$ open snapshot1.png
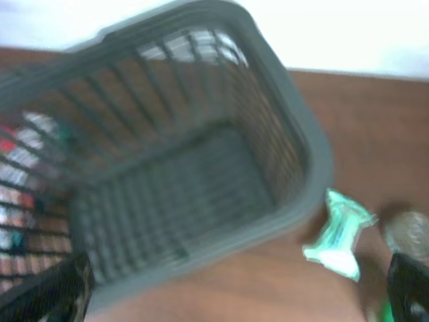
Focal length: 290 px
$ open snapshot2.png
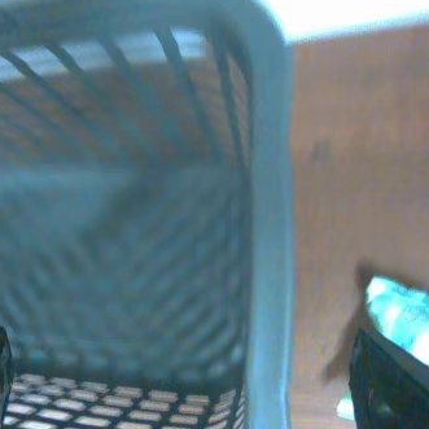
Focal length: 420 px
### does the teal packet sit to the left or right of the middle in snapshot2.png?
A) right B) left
A

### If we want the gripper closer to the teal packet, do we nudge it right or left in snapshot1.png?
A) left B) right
B

